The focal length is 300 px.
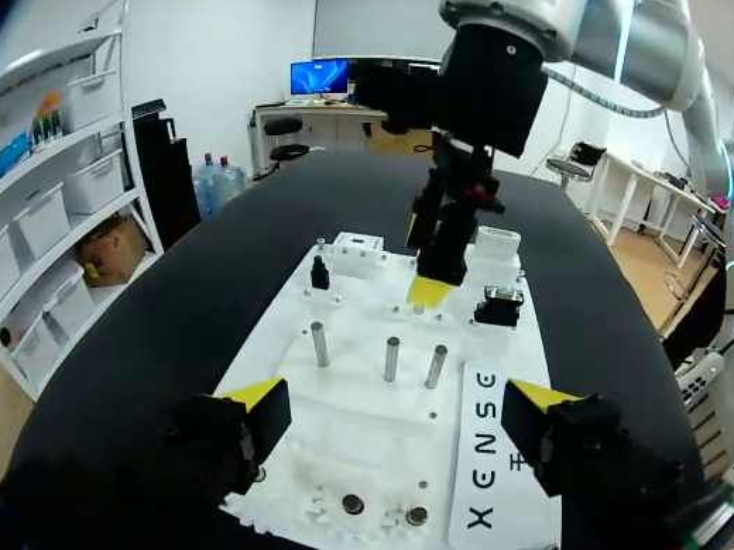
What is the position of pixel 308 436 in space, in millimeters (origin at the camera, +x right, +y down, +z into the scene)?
(-39, 103, 168)

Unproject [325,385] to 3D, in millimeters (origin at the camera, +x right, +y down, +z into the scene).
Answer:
(-30, 78, 199)

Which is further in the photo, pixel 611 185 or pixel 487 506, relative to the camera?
pixel 611 185

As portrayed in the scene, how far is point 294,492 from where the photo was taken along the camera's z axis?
5.22 inches

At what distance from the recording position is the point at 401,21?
7.296 feet

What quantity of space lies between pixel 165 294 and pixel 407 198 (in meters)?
0.403

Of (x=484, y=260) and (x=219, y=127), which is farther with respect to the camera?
(x=219, y=127)

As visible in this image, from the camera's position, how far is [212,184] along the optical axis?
1746mm

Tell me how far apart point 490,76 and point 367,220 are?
304 mm

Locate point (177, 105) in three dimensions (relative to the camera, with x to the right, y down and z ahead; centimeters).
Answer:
(-139.5, -119.7, 155.1)

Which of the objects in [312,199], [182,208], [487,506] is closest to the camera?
[487,506]

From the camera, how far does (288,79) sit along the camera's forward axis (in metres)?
2.561

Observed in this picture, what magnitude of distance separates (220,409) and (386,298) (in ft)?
0.698

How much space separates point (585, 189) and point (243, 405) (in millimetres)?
3047

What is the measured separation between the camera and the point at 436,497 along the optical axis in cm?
13.5

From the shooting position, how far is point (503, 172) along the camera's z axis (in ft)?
2.303

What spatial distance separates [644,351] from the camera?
207 millimetres

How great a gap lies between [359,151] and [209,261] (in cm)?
58.4

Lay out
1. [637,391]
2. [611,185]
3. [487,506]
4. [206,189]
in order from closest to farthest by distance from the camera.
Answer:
[487,506] < [637,391] < [206,189] < [611,185]

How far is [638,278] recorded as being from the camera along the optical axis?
1556mm

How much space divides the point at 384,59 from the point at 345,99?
2.288 feet

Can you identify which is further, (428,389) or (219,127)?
(219,127)

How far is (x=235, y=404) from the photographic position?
0.083 meters
